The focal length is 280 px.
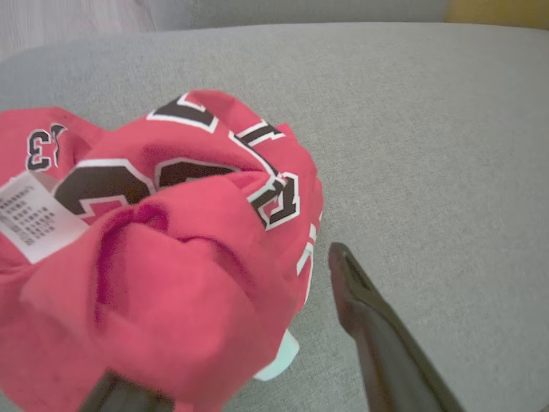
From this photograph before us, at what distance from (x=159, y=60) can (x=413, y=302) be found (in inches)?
15.05

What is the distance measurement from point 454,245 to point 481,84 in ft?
1.03

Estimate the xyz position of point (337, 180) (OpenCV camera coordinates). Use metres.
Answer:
(0.068, -0.027, 0.308)

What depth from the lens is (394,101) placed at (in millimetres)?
391

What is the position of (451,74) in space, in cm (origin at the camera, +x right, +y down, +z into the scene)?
(28.1, -20.8, 45.0)

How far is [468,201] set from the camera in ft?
1.12

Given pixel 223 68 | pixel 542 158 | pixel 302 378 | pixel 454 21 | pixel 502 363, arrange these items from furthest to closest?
1. pixel 454 21
2. pixel 542 158
3. pixel 223 68
4. pixel 502 363
5. pixel 302 378

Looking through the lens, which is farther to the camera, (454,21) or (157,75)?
(454,21)

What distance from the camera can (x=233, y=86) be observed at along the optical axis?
336 millimetres

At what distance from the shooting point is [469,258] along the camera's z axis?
1.013 ft

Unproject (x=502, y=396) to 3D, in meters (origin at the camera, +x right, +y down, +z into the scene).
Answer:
(0.215, 0.179, 0.263)

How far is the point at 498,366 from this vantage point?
270 millimetres

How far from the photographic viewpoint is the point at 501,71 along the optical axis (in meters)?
0.49

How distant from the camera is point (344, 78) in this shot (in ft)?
1.27

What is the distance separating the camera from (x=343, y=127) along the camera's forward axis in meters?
0.34

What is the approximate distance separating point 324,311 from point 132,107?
27.6cm

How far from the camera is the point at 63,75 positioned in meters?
0.30

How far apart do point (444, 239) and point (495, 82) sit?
1.134 ft

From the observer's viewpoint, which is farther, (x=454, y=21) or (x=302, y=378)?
(x=454, y=21)

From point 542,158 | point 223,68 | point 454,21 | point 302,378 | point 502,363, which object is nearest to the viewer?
point 302,378

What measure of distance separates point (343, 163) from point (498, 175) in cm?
22.6

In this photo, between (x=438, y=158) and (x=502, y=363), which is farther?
(x=438, y=158)

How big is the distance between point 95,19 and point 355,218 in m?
0.98
